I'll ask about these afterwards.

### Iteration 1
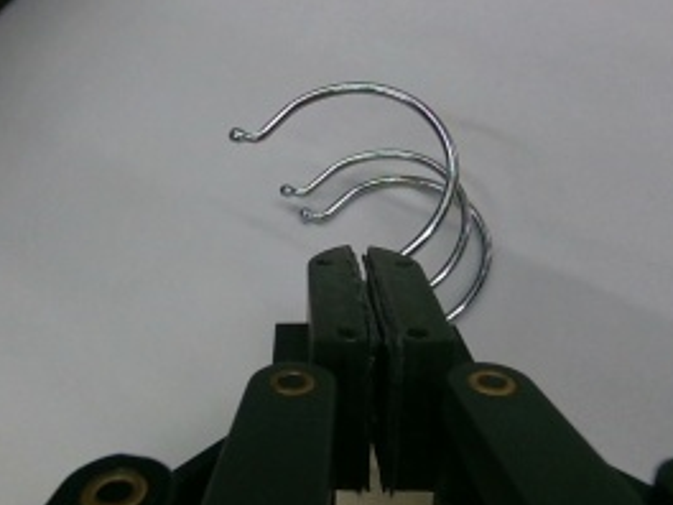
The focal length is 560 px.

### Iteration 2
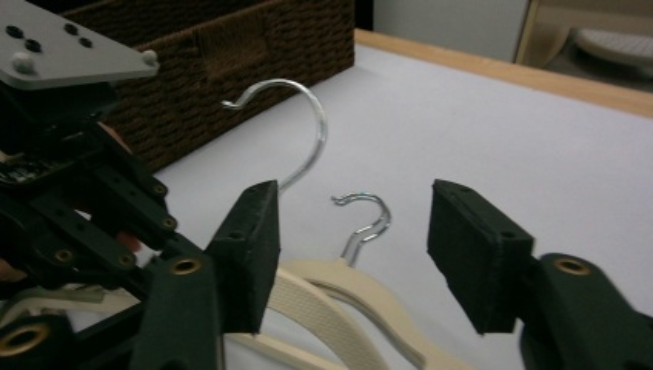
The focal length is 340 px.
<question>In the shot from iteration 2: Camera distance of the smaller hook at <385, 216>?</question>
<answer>Depth: 11.2 inches.</answer>

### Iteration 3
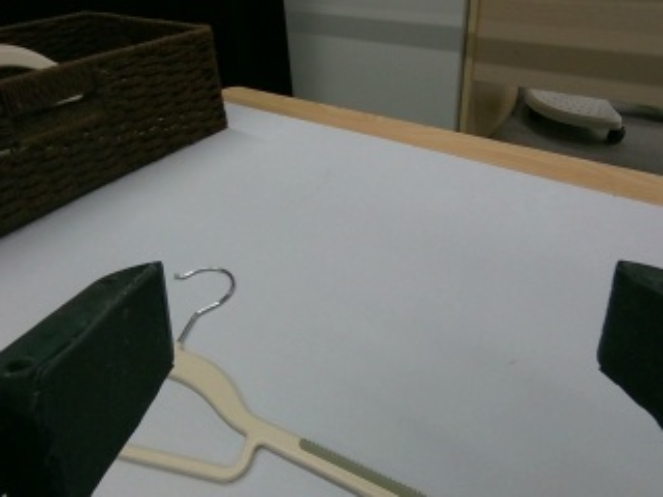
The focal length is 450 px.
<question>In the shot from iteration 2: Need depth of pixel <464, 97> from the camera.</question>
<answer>The depth is 15.8 inches.</answer>
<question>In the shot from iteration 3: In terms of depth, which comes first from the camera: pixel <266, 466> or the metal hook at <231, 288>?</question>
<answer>Pixel <266, 466> sits closer.</answer>
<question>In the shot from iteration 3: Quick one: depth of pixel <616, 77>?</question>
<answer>Maybe 47.8 inches.</answer>
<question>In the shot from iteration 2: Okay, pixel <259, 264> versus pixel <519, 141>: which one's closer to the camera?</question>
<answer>Pixel <259, 264>, it seems.</answer>
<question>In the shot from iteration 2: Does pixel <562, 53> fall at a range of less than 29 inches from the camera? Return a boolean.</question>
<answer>false</answer>
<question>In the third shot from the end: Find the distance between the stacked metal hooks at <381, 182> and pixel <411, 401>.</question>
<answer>roughly 3.7 inches</answer>
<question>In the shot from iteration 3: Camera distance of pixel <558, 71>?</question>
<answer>Roughly 51.0 inches.</answer>
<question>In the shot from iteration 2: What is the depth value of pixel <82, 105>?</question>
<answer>5.6 inches, roughly.</answer>
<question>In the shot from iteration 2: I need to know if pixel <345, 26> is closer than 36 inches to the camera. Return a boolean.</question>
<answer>true</answer>
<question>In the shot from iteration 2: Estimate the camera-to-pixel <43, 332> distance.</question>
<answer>Maybe 2.2 inches.</answer>
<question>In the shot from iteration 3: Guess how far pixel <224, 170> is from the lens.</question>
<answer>Its depth is about 18.9 inches.</answer>
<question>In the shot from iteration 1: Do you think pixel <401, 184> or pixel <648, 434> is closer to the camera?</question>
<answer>It's pixel <648, 434>.</answer>
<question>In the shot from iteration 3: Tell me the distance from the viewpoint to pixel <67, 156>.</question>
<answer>Around 16.9 inches.</answer>
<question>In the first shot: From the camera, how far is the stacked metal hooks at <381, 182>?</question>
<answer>6.3 inches from the camera.</answer>
